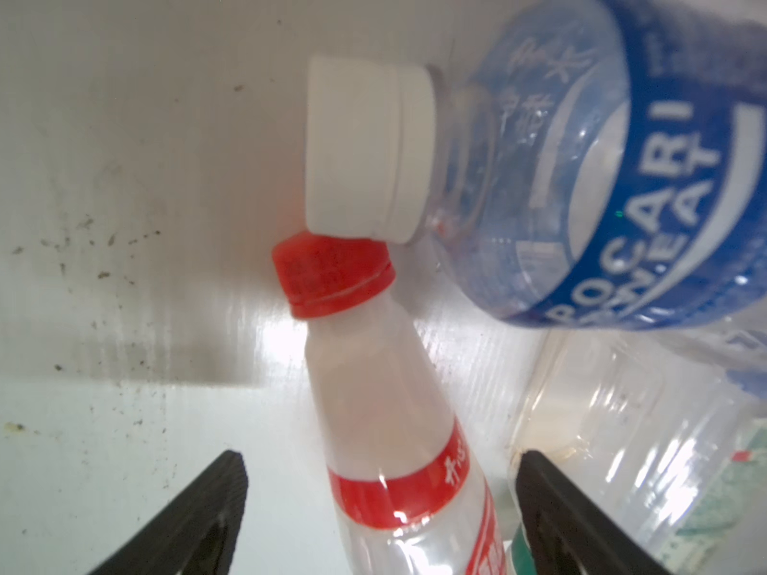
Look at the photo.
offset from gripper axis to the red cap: 1.1 cm left, 5.7 cm up.
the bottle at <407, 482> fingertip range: 1.3 cm.
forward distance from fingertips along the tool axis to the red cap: 0.6 cm.
